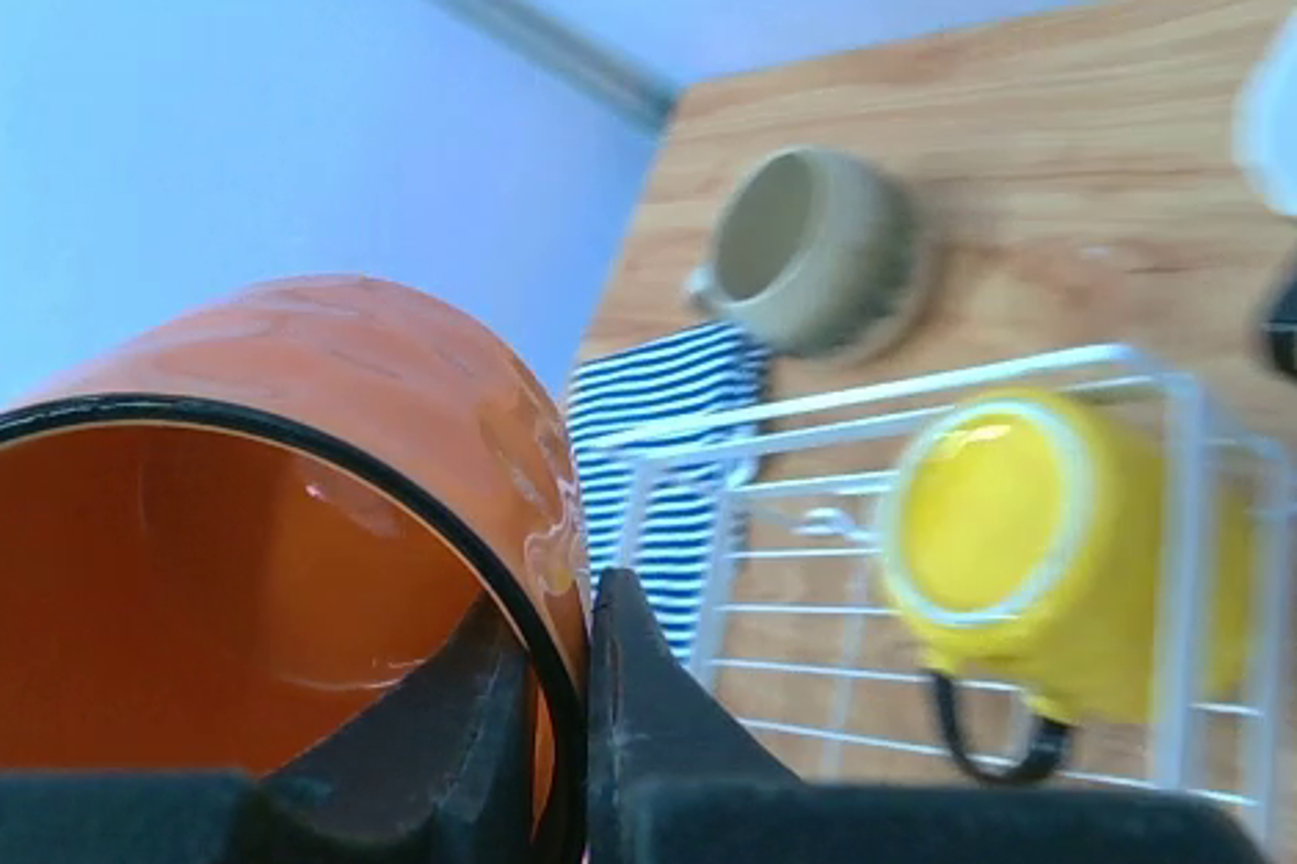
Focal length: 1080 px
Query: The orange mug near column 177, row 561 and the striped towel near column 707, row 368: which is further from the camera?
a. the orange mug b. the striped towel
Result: b
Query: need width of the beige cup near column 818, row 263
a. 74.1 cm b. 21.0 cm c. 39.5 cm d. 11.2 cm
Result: d
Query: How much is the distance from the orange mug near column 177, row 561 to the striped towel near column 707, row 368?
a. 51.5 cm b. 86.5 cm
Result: a
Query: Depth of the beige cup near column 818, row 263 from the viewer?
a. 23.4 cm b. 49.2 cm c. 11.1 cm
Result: b
